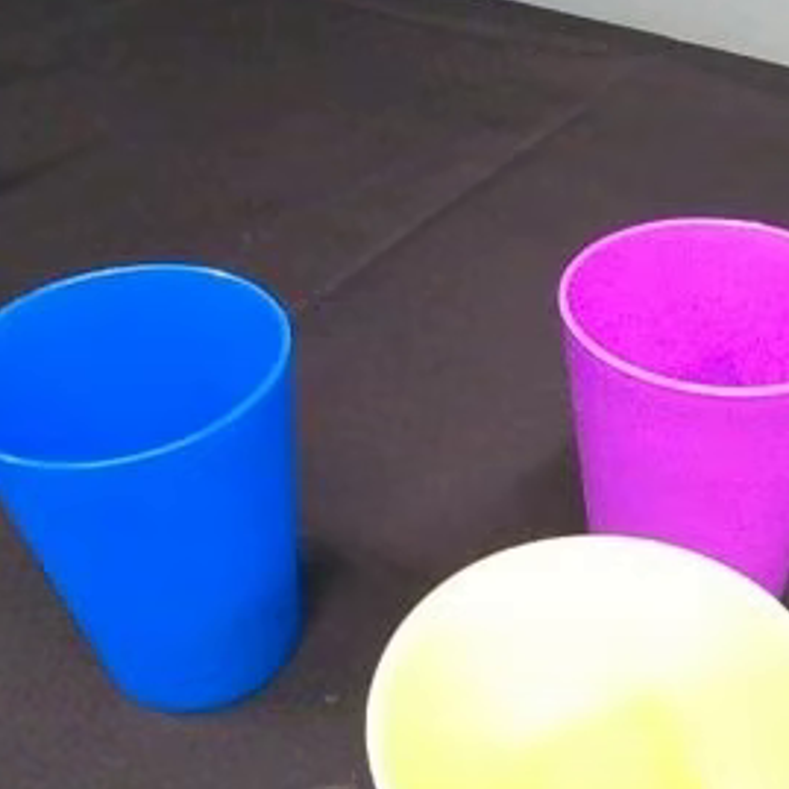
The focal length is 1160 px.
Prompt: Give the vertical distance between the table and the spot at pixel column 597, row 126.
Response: 0 millimetres

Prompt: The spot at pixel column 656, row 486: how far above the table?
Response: 56 millimetres

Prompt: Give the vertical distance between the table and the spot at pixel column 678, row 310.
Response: 62 millimetres

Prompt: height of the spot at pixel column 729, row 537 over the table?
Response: 44 millimetres

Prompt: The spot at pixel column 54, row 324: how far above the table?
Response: 76 millimetres

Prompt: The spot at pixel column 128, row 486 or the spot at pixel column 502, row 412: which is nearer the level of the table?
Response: the spot at pixel column 502, row 412

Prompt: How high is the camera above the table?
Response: 211 millimetres

